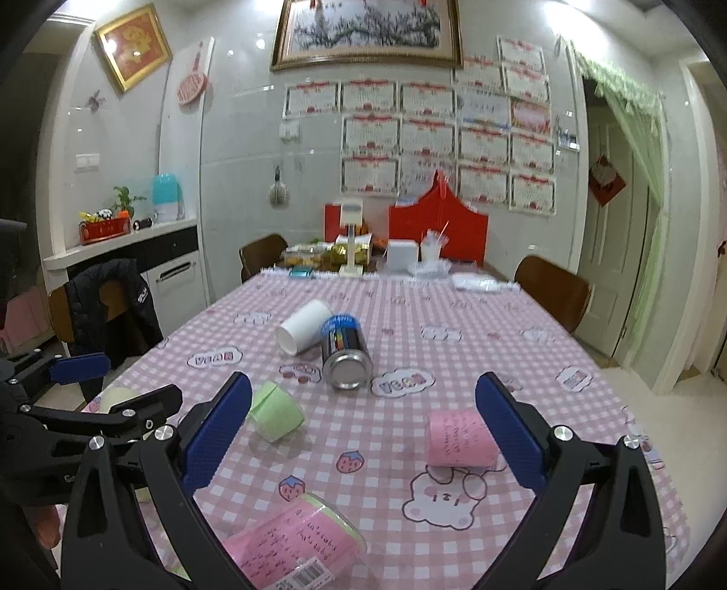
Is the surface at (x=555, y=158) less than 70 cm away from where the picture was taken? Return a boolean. False
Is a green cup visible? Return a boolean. True
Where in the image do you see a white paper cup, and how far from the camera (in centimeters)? (x=303, y=325), 43.1 cm
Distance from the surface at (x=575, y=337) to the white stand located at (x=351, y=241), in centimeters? About 220.1 cm
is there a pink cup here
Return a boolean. True
